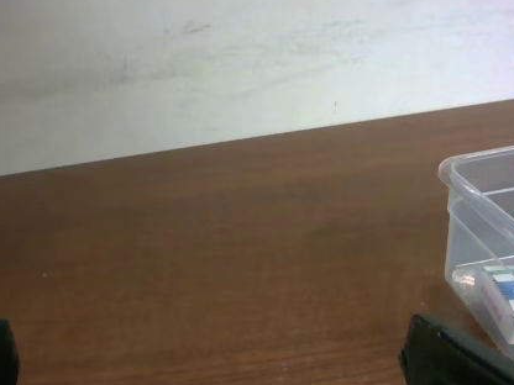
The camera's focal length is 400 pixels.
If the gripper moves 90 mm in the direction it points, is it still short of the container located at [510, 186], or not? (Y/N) Y
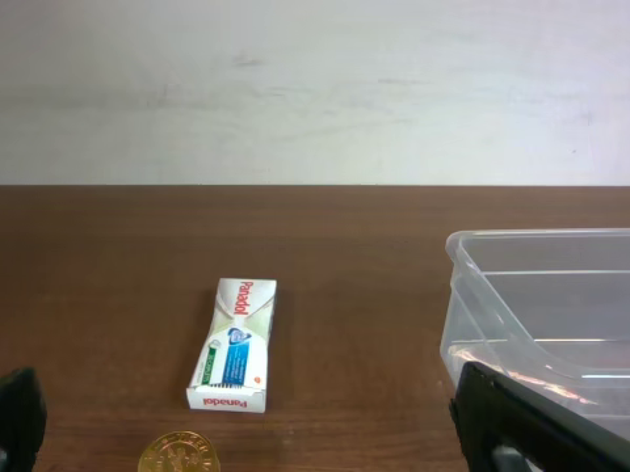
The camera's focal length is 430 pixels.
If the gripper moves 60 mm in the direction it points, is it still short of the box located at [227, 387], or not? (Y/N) Y
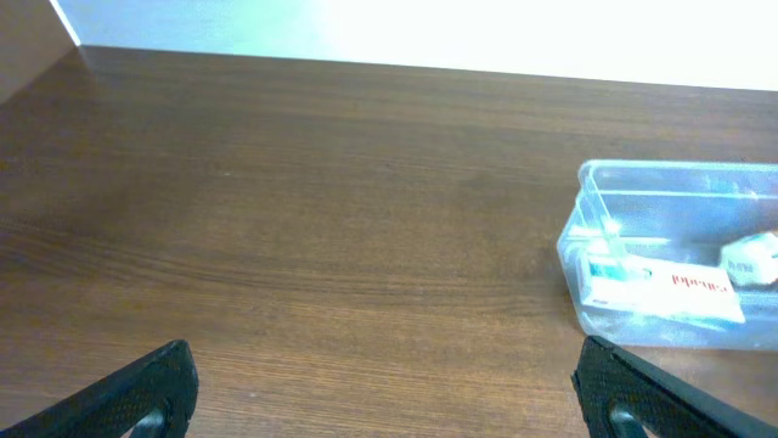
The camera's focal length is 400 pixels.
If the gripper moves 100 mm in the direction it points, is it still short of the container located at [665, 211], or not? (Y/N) Y
